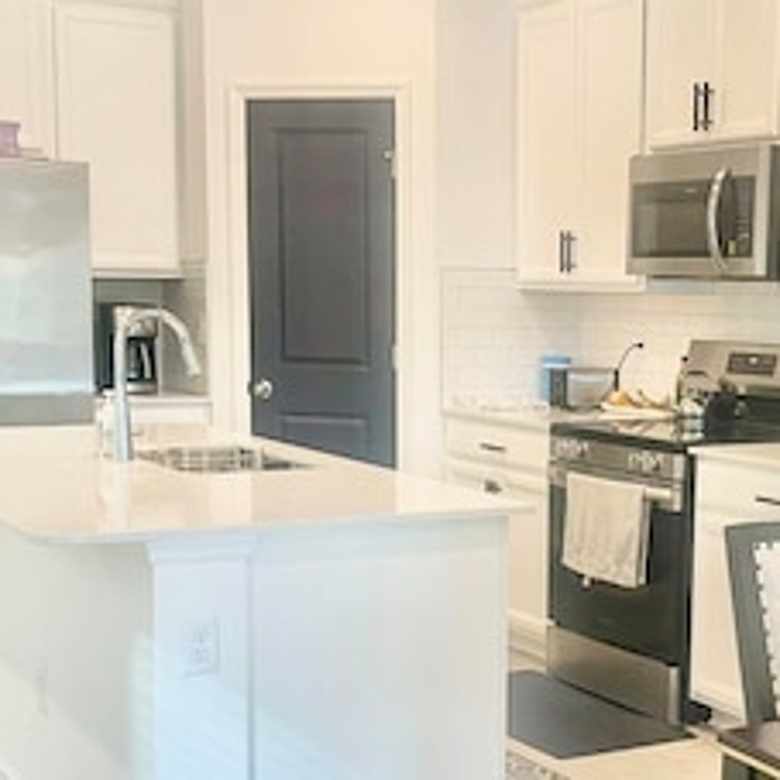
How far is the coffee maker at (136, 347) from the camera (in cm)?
673.8
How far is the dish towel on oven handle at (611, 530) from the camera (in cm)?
514.1
